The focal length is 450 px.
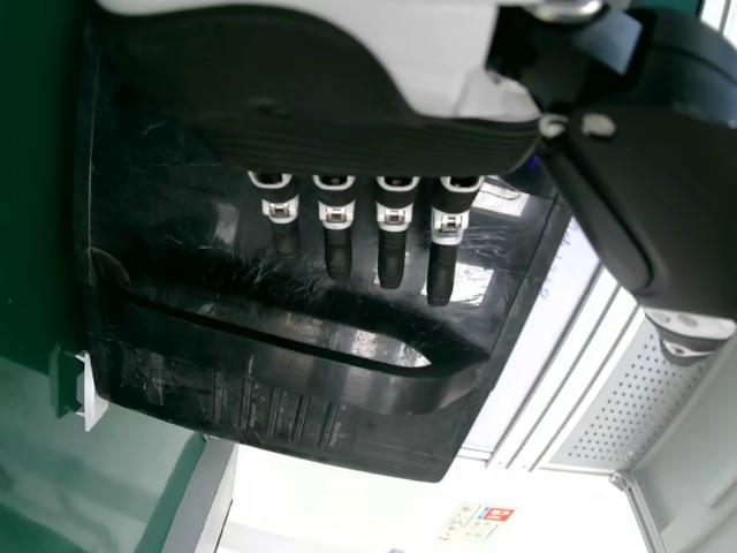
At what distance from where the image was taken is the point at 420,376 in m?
0.199

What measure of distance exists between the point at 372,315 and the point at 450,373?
4.8cm

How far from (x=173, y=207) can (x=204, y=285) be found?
0.043m

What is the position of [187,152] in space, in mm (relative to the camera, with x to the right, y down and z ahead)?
(-88, -53, 193)

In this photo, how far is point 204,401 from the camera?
257mm

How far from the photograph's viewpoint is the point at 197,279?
21.9 centimetres

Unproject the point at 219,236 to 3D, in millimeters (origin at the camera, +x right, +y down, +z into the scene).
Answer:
(-76, -15, 209)

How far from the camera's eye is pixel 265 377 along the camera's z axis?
0.196 metres

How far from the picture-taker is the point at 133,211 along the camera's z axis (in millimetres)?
205

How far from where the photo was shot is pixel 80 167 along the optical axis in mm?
195

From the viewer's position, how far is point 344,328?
22.7 cm

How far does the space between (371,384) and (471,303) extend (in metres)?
0.065

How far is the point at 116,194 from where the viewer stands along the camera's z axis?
202 millimetres

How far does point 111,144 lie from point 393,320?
166 millimetres
